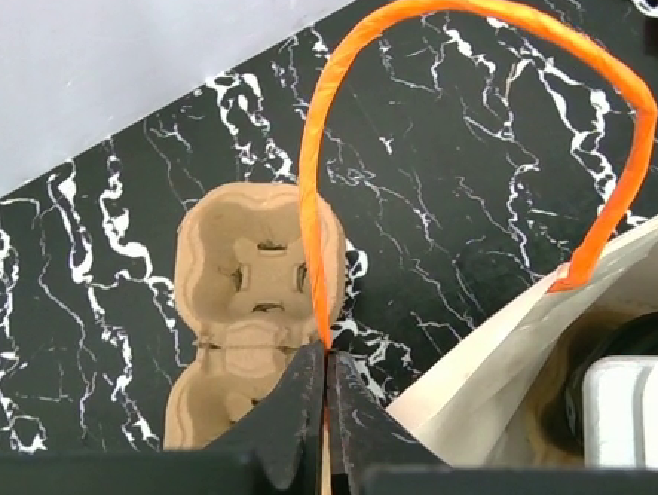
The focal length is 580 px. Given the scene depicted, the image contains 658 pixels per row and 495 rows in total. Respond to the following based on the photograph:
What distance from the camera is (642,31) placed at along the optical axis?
0.446 m

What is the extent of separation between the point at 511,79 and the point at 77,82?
1.075ft

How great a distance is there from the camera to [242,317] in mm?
389

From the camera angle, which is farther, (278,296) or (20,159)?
(20,159)

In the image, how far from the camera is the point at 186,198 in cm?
47.1

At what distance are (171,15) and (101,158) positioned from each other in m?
0.139

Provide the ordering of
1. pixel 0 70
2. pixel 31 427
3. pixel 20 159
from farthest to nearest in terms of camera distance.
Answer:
pixel 20 159, pixel 31 427, pixel 0 70

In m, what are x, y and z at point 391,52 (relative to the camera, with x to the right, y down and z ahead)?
(0.051, -0.157, 0.479)

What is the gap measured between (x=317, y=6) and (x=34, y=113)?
237 mm

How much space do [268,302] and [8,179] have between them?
0.260m

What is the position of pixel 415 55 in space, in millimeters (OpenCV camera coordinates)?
(69, -153, 474)

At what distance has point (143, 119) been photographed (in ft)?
1.646

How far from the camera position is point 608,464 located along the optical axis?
0.116 metres

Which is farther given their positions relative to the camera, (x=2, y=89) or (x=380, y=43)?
(x=380, y=43)

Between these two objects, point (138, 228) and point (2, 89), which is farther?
point (138, 228)

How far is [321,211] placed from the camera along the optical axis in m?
0.371

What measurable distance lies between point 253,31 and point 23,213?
0.246 m

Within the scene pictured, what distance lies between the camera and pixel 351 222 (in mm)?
440

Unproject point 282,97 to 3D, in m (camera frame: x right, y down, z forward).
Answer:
(-0.038, -0.122, 0.484)

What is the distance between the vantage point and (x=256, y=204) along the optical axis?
383 mm

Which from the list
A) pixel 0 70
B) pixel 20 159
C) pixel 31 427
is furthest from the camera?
pixel 20 159

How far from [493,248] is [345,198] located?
0.117 metres

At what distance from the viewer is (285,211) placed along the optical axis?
38.5 cm
